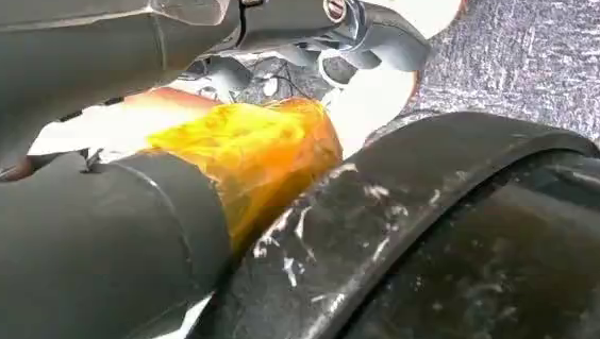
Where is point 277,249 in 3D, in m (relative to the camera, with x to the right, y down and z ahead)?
(-0.003, 0.012, 0.066)

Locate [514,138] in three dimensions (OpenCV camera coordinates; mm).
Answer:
(36, -5, 76)

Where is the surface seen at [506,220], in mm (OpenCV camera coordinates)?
(28, 7, 62)

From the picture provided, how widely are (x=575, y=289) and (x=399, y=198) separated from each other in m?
0.024

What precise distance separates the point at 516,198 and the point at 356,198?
0.023 metres

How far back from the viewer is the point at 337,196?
0.227 feet

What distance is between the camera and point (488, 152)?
0.072 m

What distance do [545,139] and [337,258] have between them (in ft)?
0.151

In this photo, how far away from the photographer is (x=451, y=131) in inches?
3.13

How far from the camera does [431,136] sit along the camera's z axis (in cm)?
7.8

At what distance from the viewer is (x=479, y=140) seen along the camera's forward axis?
0.075 m

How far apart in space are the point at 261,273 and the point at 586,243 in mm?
42

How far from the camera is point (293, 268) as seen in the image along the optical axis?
0.205 feet

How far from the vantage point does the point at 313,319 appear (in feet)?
0.184

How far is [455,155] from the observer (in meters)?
0.071

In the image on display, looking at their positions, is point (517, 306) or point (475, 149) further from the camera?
point (475, 149)

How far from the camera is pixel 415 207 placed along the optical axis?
2.45 inches
